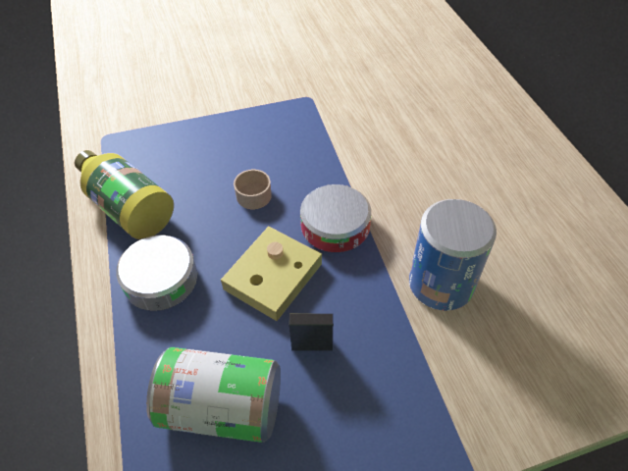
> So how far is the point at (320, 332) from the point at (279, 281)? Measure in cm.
9.0 centimeters.
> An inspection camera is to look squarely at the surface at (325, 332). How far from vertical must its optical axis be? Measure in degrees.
90 degrees.
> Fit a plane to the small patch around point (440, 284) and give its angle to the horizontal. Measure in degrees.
90 degrees.
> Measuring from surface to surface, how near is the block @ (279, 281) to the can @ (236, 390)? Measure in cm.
6.7 centimeters.
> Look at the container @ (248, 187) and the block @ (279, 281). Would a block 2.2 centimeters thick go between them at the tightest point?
Yes.
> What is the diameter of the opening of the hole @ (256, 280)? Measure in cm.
1.5 centimeters.
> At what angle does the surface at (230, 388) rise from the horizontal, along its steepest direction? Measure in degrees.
11 degrees.
